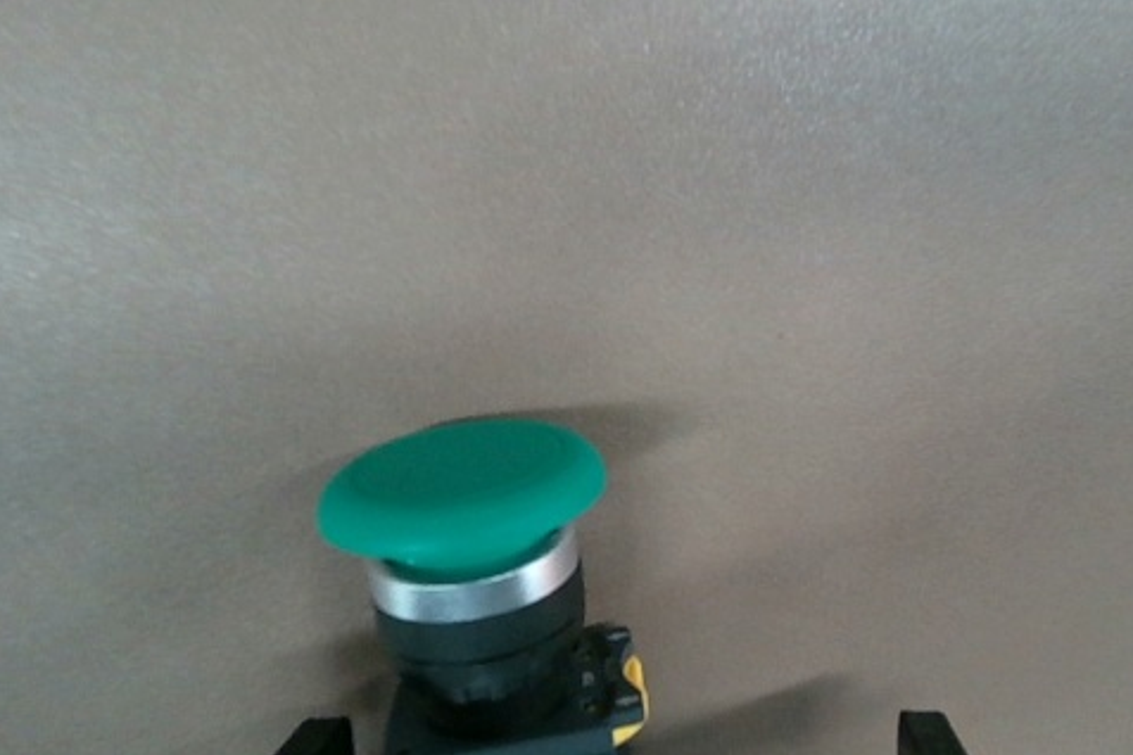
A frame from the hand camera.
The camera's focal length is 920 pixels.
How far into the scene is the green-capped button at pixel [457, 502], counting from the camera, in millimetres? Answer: Looks like 124 mm.
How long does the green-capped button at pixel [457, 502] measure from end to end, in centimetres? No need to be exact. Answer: Around 4 cm long.
